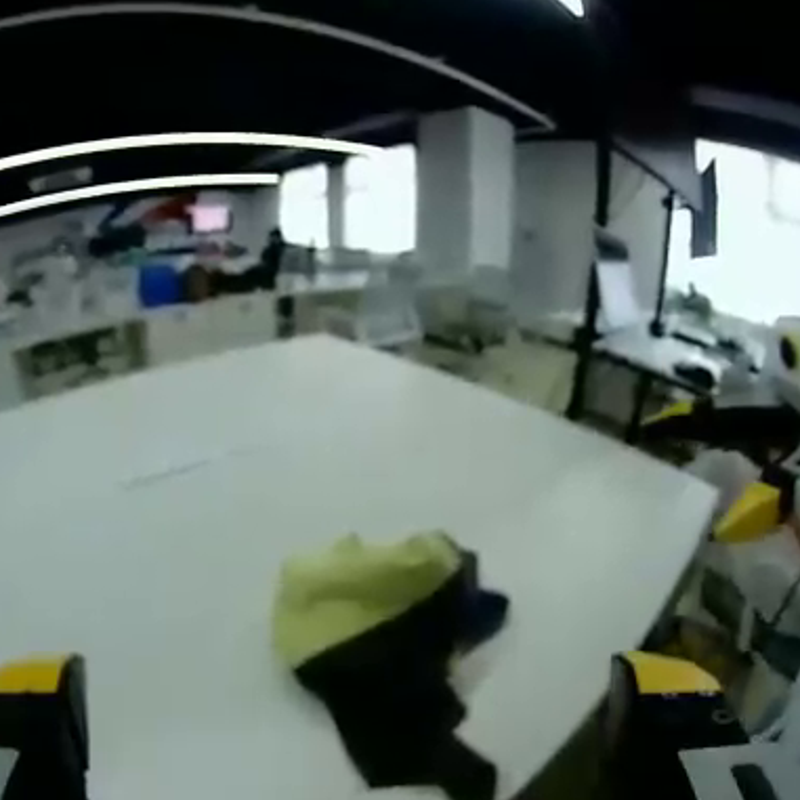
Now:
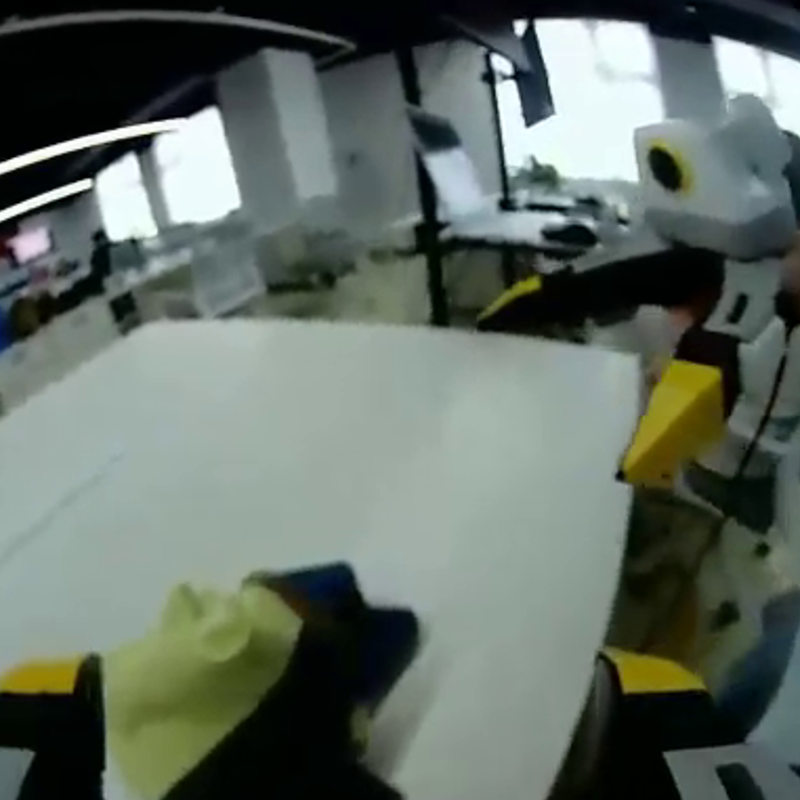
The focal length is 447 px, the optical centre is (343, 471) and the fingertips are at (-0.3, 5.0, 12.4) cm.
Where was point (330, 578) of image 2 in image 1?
[465, 557]
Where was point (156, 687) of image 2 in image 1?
[347, 574]
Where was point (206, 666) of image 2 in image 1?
[395, 566]
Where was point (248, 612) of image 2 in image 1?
[429, 543]
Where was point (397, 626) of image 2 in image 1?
[496, 605]
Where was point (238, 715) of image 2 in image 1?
[393, 611]
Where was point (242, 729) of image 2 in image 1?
[391, 622]
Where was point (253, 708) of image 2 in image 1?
[404, 609]
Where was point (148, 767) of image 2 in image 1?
[304, 635]
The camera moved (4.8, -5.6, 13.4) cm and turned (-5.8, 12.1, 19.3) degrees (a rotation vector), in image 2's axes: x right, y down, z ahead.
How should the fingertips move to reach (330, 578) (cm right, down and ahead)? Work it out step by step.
In image 1: (465, 557)
Lens distortion: small
Without the rotation = (465, 557) rotated by (5.8, -12.1, -19.3) degrees = (382, 482)
Parallax in y = 482 - 578 = -96 px
Pixels from centre = 482 - 471 = 11 px
Depth = (focal length * move down - pixels from centre * move ahead) / parallax = (447 * (-5.6) - 11 * 13.4) / (-96) = (-2503.2 - 147.4) / (-96) = -2650.6 / (-96) = 27.6 cm
Right of the camera = (x - centre x) * depth / focal length = (330 - 343) * 27.6 / 447 = -0.8 cm
Down from the camera = (y - centre y) * depth / focal length = (578 - 471) * 27.6 / 447 = 6.6 cm
From the fingertips = (right, down, depth) - fingertips = (-0.8, 6.6, 27.6) - (-0.3, 5.0, 12.4) = (-0.5, 1.6, 15.2) cm
Between the fingers? no
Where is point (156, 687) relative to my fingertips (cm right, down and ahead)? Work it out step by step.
In image 1: (347, 574)
Lens distortion: too large to triangulate
Estimated depth ≈ 18.8 cm
Right of the camera ≈ -9.2 cm
Down from the camera ≈ 10.7 cm
From the fingertips = (right, down, depth) - fingertips = (-9.2, 10.7, 18.8) - (-0.3, 5.0, 12.4) = (-8.9, 5.7, 6.4) cm
Between the fingers? no
